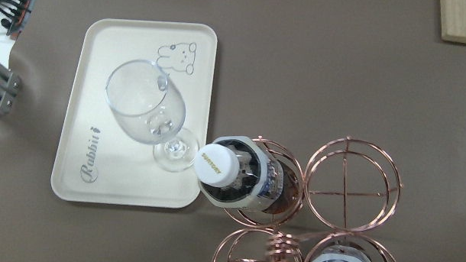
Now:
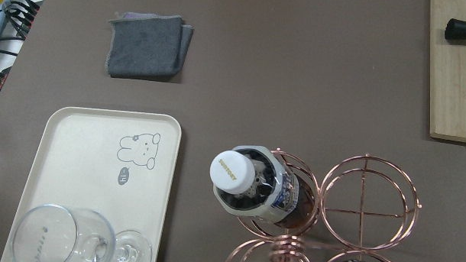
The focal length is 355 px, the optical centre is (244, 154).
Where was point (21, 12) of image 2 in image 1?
out of view
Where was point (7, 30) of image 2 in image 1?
out of view
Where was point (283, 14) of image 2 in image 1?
out of view
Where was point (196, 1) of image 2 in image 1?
out of view
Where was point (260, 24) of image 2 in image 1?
out of view
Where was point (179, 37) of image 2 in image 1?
out of view
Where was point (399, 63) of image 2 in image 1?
out of view
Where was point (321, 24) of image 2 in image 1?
out of view
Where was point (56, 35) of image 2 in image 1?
out of view
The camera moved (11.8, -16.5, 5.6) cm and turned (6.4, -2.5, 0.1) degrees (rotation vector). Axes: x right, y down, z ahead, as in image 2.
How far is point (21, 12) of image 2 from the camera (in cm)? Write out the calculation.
Match in image 1: out of view, so can't triangulate
Estimated depth ≈ 75.1 cm
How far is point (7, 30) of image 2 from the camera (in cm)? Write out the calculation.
Match in image 1: out of view, so can't triangulate
Estimated depth ≈ 76.4 cm
